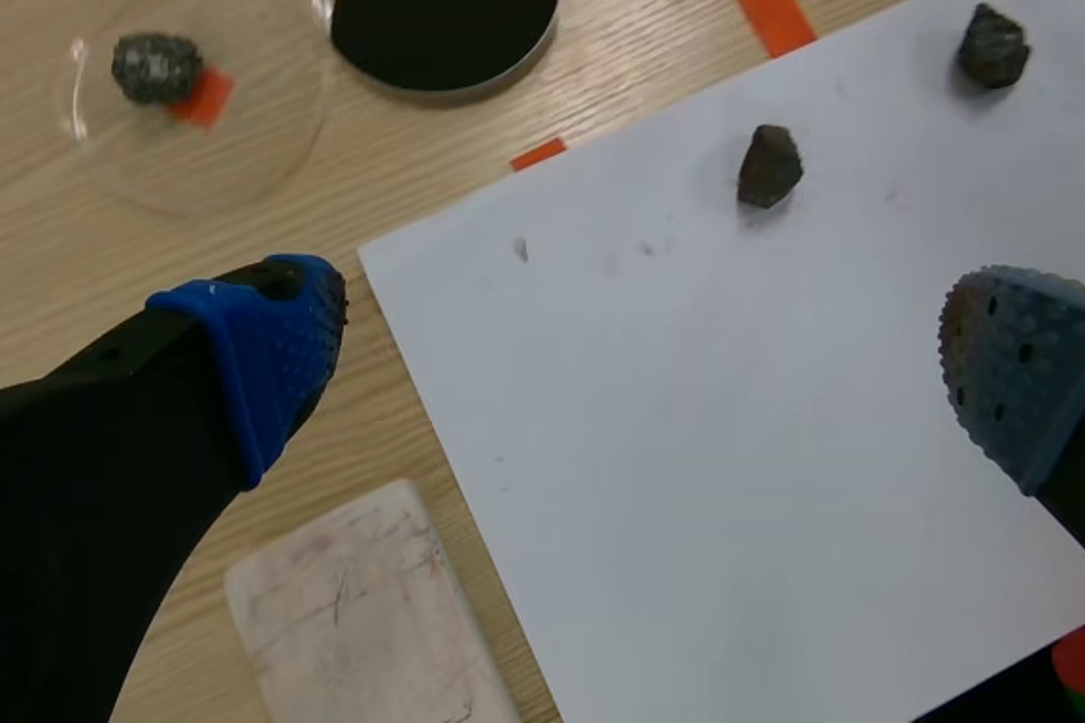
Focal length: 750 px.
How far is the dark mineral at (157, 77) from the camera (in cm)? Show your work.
Real size ≈ 2.3 cm
Edge pixels: (157, 33), (157, 102)
Size in the image = 102 - 33 = 69 px
Distance = focal length · real size / size in the image = 750 · 2.3 / 69 = 25.0 cm
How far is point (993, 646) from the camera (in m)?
0.23
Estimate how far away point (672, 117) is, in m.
0.26
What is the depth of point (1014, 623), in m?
0.23
